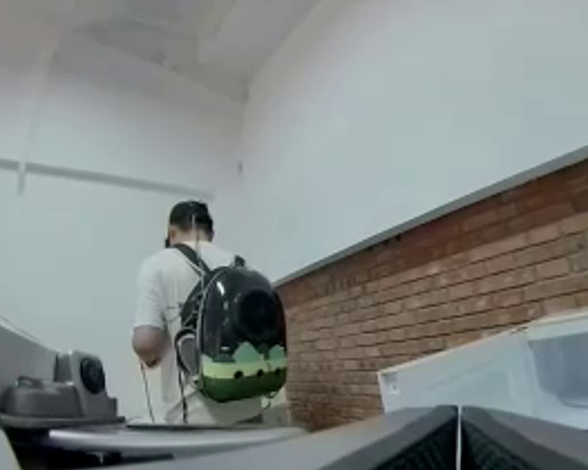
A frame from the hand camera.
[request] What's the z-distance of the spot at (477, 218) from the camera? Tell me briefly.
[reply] Roughly 1.07 m from the viewpoint.
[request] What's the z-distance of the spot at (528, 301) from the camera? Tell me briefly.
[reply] Roughly 0.87 m from the viewpoint.
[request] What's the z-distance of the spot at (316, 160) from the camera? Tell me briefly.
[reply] Roughly 1.83 m from the viewpoint.
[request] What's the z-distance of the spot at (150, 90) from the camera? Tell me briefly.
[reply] Roughly 2.79 m from the viewpoint.
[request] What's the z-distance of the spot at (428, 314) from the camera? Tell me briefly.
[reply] Roughly 1.25 m from the viewpoint.
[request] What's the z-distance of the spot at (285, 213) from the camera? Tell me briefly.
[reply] Roughly 2.09 m from the viewpoint.
